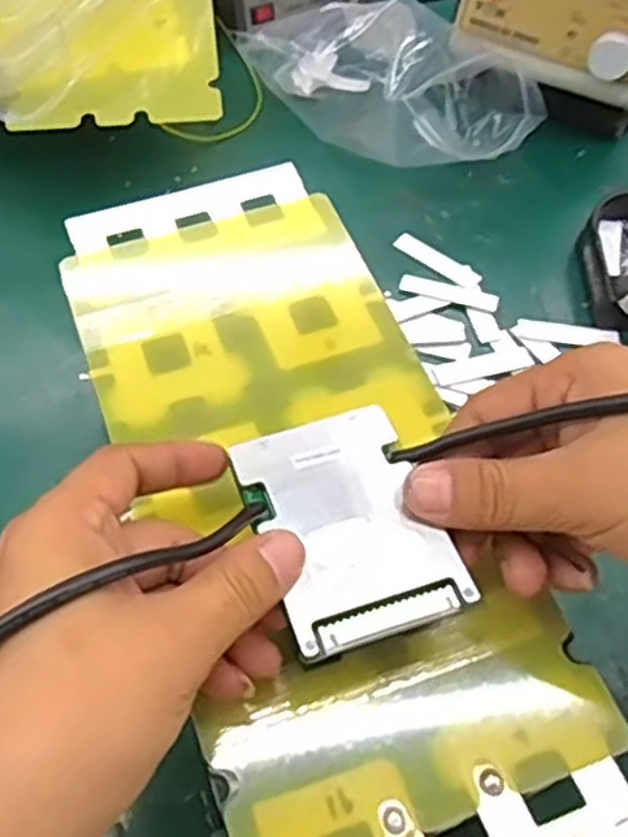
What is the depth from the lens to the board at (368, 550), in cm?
28.6
